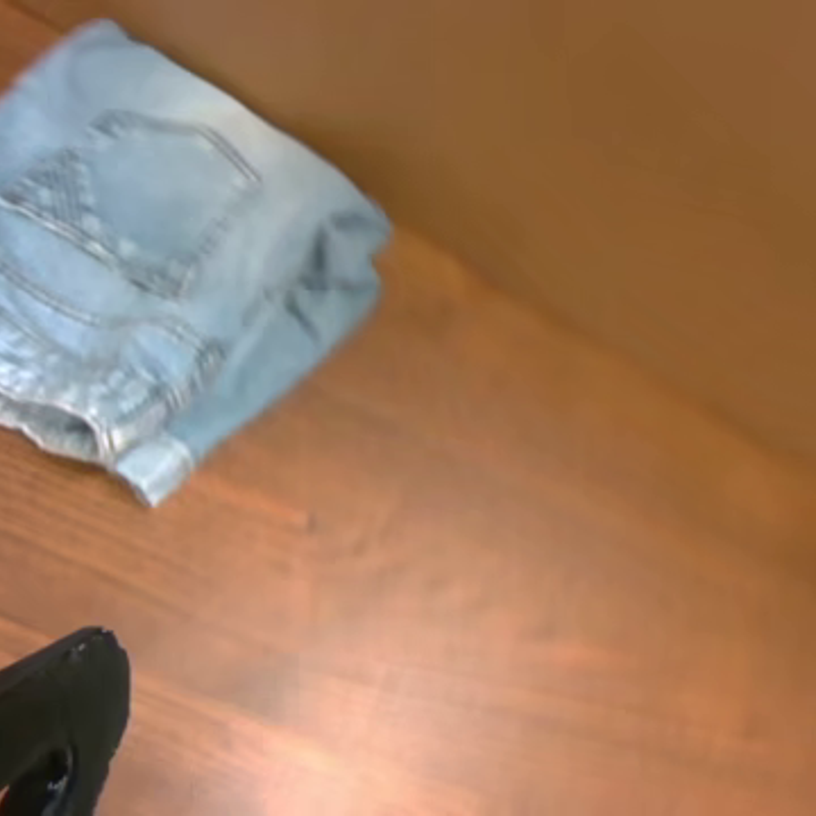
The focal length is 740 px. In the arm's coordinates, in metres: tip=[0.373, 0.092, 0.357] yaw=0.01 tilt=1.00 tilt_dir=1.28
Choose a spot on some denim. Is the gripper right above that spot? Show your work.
Denim: at (114, 273)
Going straight down, the gripper lands at: (182, 754)
Gap right in the image ≈ -0.092 m
Gap up in the image ≈ 0.263 m
Image right, in the arm's axes = (cos(yaw), sin(yaw)) = (cos(0.01), sin(0.01)) = (1.000, 0.010)
Image up, in the arm's axes = (-sin(yaw), cos(yaw)) = (-0.010, 1.000)
Move = gap right × image right + gap up × image up = -0.092 × (1.000, 0.010) + 0.263 × (-0.010, 1.000) = (-0.095, 0.262) m
New position = tip + move = (0.373, 0.092) + (-0.095, 0.262) = (0.278, 0.354) m
Length of the move = √((-0.095)² + 0.262²) = 0.279 m
Lined up (within 0.02 m)? 0.279 ≥ 0.02, so no
